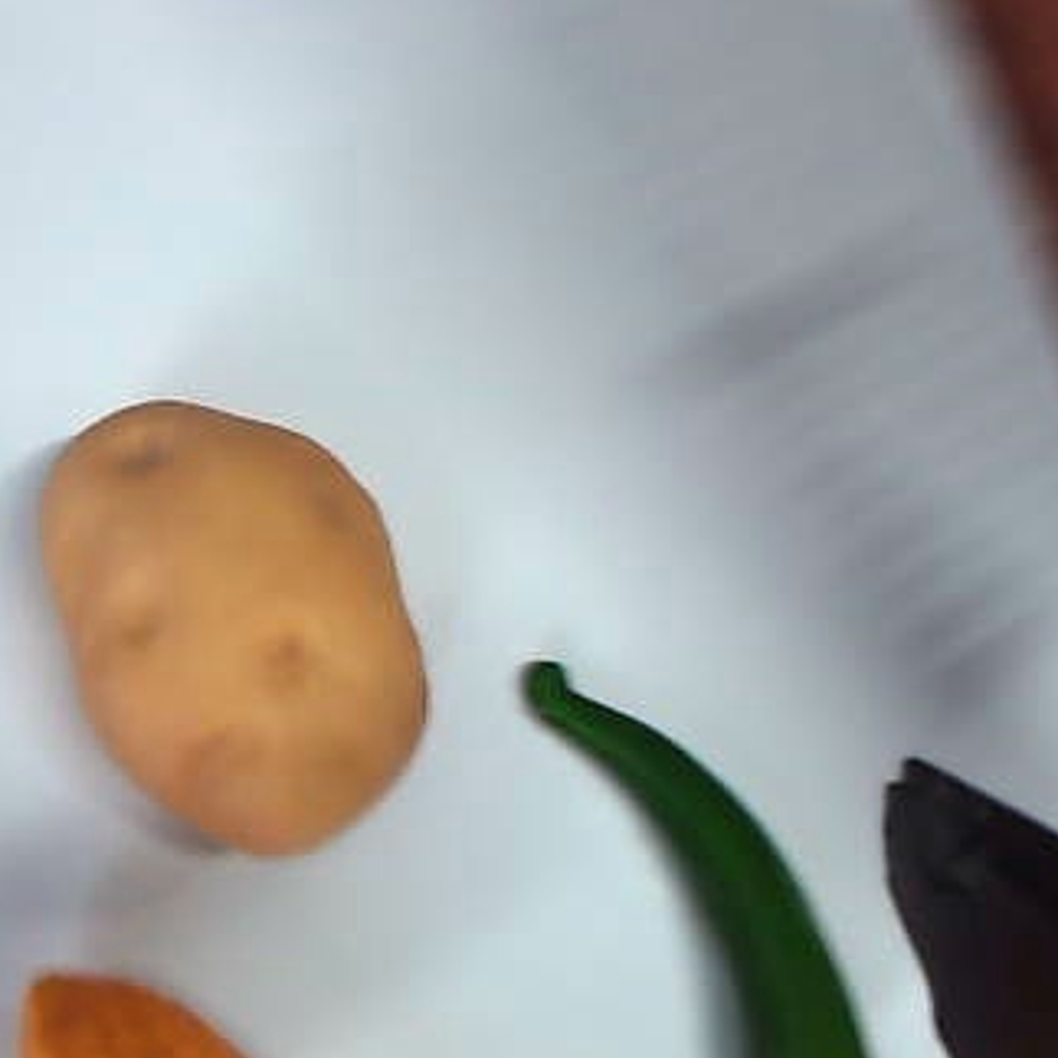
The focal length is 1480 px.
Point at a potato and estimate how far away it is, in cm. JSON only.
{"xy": [237, 627], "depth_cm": 26.1}
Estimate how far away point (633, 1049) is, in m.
0.31
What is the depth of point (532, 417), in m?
0.37
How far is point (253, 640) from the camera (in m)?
0.26
